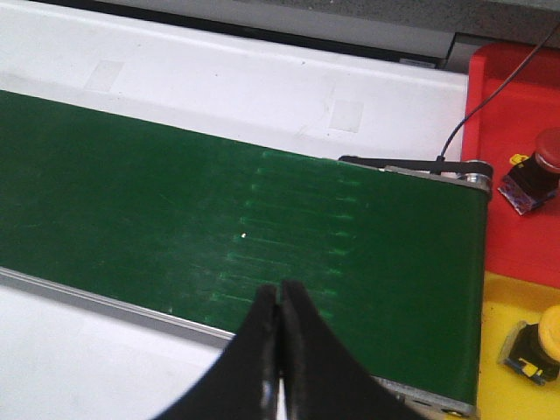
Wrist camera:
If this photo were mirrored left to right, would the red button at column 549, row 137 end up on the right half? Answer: no
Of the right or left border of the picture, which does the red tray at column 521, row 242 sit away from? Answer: left
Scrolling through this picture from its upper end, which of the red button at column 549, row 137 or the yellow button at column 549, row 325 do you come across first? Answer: the red button
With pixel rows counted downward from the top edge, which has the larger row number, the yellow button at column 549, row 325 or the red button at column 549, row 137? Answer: the yellow button
